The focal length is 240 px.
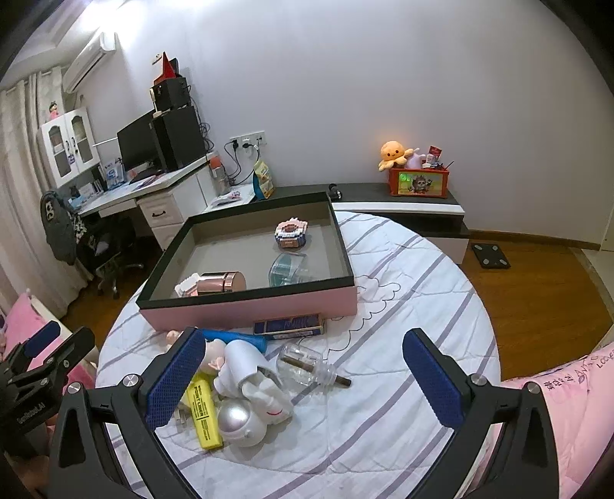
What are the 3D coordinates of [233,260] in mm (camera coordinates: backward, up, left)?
(-385, 5, 114)

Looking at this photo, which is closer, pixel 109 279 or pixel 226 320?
pixel 226 320

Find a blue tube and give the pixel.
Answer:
(231, 336)

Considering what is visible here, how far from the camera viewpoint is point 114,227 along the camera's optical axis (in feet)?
4.895

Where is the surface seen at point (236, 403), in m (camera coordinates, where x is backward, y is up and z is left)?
(-0.169, -0.118, 0.055)

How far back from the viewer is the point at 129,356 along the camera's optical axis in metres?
0.249

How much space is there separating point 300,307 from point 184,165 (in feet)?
4.352

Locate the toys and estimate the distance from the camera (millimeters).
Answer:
(245, 388), 169 millimeters

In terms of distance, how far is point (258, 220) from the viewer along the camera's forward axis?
44.0 centimetres

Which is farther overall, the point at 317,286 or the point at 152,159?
the point at 152,159

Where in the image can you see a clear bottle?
(302,364)

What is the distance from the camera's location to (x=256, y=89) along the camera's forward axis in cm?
111.2

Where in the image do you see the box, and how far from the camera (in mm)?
(250, 303), 249 mm

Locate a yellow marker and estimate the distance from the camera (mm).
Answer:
[203, 411], 182 mm

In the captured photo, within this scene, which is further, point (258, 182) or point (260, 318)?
point (258, 182)

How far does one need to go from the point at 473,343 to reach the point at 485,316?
0.163 ft

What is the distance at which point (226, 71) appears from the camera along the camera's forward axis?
1.040 m

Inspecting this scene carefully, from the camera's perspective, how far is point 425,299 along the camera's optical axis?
26.0 cm

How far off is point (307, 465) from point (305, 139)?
57.13 inches

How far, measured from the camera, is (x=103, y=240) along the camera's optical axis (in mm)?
1363

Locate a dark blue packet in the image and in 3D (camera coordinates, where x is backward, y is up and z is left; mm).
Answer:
(290,324), at (-256, -68, 13)

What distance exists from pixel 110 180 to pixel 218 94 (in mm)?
1439

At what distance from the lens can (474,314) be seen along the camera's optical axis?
0.735ft
